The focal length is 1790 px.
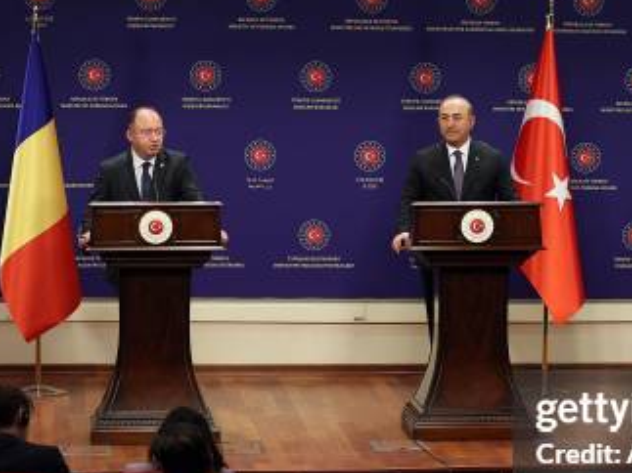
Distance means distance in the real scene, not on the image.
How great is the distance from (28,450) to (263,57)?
550 cm

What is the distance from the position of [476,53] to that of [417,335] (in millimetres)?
1744

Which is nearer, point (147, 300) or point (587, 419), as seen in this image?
point (147, 300)

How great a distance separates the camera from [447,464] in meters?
7.99

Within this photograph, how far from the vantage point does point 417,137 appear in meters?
10.8

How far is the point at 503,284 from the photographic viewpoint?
28.0 ft

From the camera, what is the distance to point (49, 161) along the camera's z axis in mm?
9921

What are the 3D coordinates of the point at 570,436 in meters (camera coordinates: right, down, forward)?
(1.30, 1.03, 9.11)

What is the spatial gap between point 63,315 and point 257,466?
241cm

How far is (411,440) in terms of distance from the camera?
8.61 m

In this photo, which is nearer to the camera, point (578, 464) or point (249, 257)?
point (578, 464)

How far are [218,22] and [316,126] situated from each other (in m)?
0.84

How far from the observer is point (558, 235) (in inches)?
402

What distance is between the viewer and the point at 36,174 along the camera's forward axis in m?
9.88

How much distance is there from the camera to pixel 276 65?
1075cm

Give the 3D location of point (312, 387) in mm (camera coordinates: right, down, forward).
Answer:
(-23, 880, 10399)

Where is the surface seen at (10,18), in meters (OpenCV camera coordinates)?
(-1.78, -1.27, 10.60)

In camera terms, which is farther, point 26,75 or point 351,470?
point 26,75

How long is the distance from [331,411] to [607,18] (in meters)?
3.12

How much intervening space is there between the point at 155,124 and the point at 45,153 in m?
0.90

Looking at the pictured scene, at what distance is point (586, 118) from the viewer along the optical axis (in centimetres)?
1091
